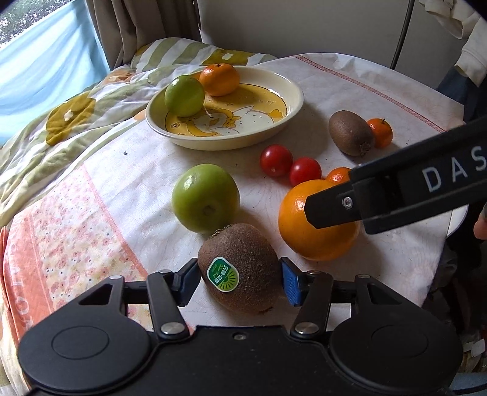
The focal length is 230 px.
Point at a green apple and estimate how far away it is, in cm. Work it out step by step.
Location: (205, 199)
Edges: (175, 214), (235, 183)
Size in the image = √((235 − 175)² + (214 − 183)²) = 68 px
Actual size ≈ 5.1 cm
Depth = focal length × actual size ÷ size in the image = 230 × 5.1 ÷ 68 = 17.2 cm
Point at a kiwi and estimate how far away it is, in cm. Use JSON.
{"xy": [254, 286], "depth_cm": 12.3}
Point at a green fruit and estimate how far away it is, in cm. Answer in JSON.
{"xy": [185, 94], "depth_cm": 24.9}
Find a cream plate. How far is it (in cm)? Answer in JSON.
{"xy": [246, 117], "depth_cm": 27.0}
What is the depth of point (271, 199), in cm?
20.6
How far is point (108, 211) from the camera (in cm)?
21.0
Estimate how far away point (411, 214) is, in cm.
5.9
